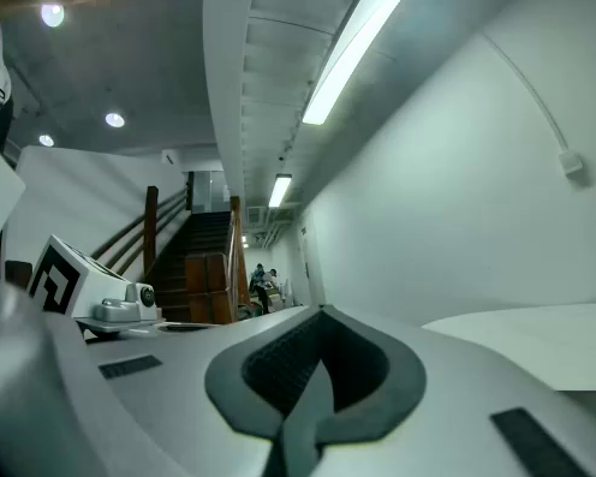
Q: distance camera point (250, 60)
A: Approx. 0.95 metres.
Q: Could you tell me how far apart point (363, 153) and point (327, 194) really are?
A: Approx. 0.97 metres.
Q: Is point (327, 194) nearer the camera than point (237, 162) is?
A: Nope.
